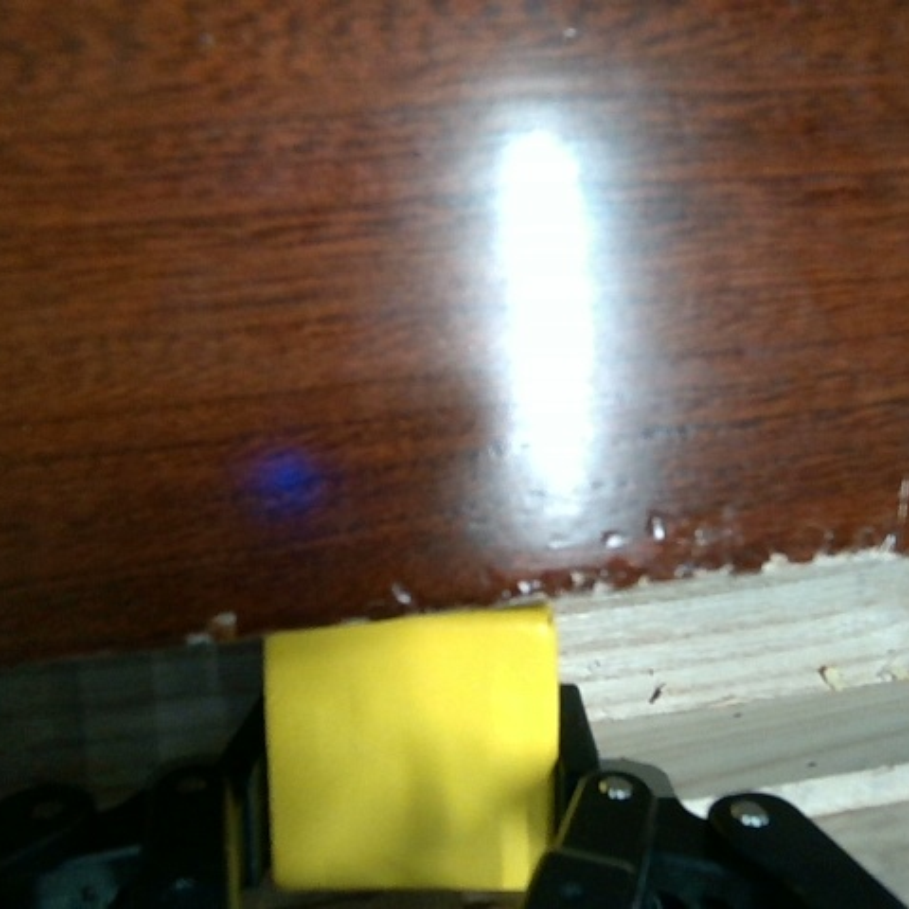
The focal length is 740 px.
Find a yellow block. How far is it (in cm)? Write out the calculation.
Position in the image: (415, 728)
Endpoints: (270, 758), (557, 747)
Size in pixels = √((557 − 270)² + (758 − 747)²) = 287 px
Real size ≈ 4.9 cm
Distance = focal length × real size ÷ size in pixels = 740 × 4.9 ÷ 287 = 12.6 cm
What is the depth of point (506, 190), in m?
0.09
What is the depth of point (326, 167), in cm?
8.2
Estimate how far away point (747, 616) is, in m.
0.19
